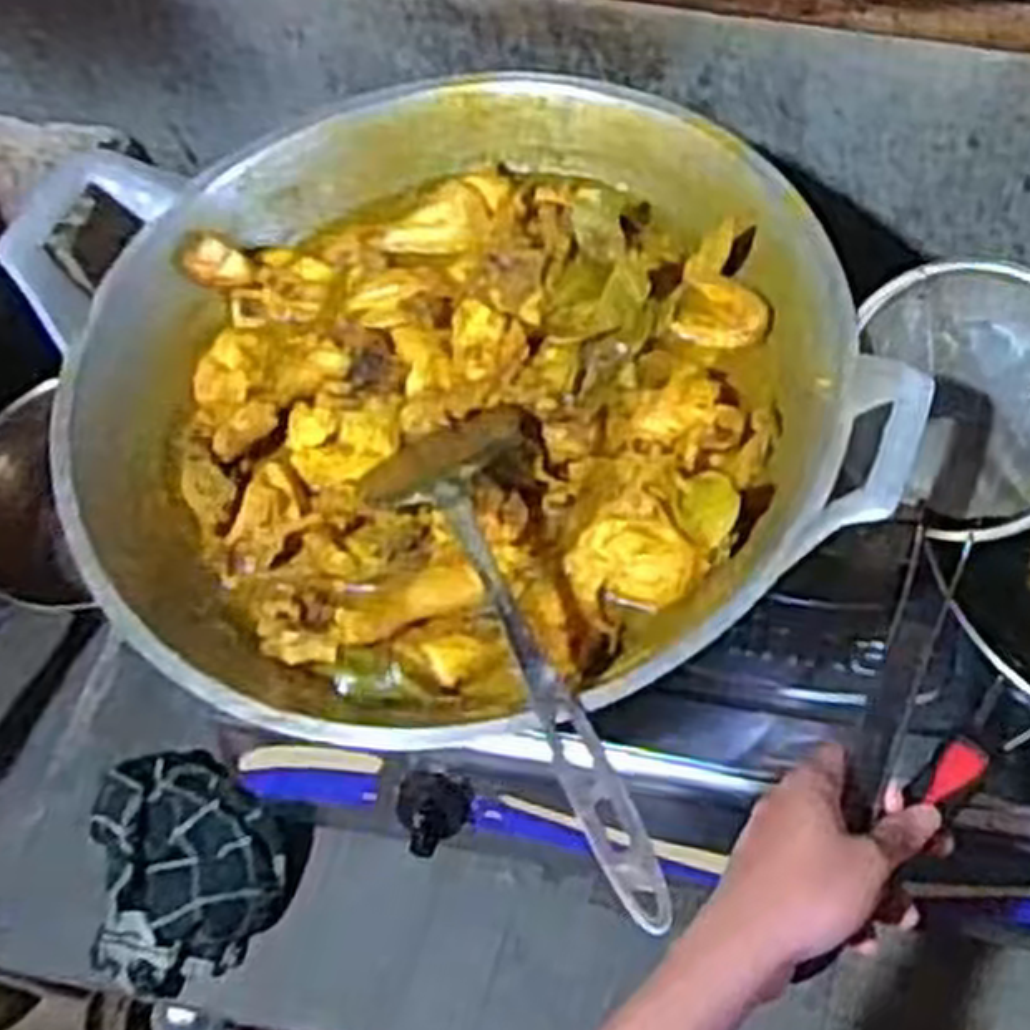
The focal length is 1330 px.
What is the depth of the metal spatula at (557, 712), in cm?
65.5
